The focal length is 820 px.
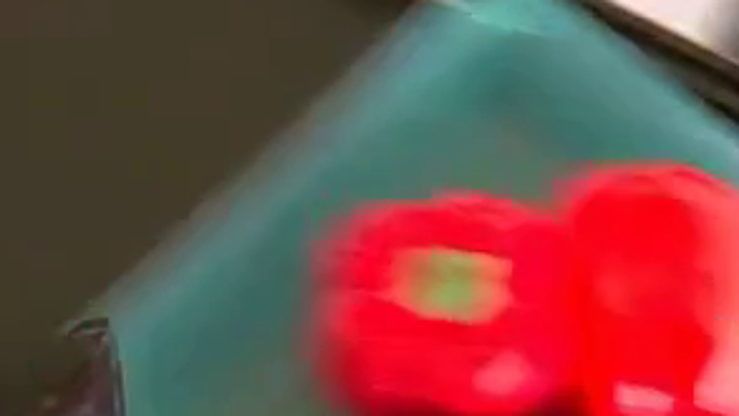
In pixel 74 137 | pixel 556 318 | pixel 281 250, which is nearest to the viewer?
pixel 556 318

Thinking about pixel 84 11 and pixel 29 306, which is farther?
pixel 84 11

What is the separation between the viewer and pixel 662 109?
26.0 cm

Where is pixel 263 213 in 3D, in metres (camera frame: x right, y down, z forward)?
(-0.036, 0.002, 0.287)

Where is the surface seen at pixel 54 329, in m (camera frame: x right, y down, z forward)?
(-0.111, 0.043, 0.298)

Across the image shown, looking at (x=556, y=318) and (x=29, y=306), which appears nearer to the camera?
(x=556, y=318)

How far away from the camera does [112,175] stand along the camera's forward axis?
12.66 inches

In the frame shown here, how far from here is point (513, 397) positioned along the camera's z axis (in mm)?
221

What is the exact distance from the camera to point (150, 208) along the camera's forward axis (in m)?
0.315

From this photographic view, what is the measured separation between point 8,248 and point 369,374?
0.159m

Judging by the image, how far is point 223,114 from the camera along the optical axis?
330 millimetres

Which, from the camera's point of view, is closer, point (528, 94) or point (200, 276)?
point (200, 276)

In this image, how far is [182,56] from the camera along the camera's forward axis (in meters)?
0.342

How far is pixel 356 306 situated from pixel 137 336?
0.251ft

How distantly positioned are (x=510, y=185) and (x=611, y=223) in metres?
0.081

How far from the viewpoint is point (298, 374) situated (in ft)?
0.924

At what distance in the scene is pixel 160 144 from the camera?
1.070ft

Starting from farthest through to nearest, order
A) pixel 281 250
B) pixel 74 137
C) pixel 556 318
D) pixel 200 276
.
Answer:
pixel 74 137
pixel 281 250
pixel 200 276
pixel 556 318

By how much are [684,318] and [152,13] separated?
24.6 centimetres

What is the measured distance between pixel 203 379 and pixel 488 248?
0.117 m

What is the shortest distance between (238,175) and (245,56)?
0.175 ft

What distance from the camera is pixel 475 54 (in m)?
0.297

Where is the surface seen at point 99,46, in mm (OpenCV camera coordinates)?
(-108, -65, 346)
